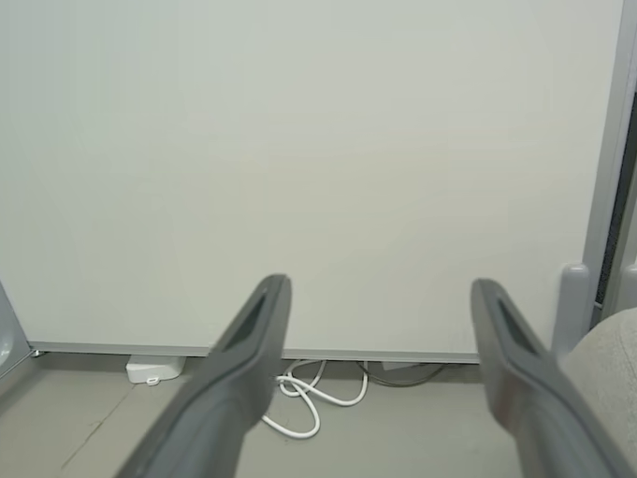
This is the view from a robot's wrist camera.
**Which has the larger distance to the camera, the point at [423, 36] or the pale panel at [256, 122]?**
pale panel at [256, 122]

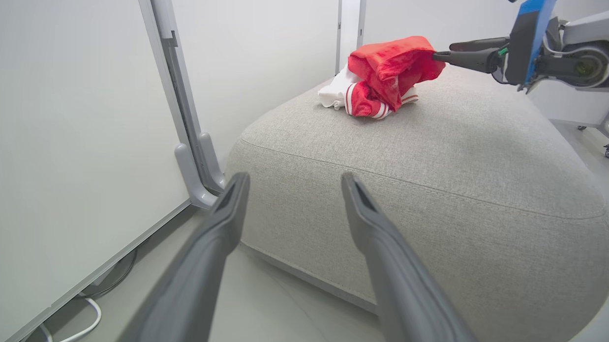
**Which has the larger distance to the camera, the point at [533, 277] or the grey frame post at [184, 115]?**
grey frame post at [184, 115]

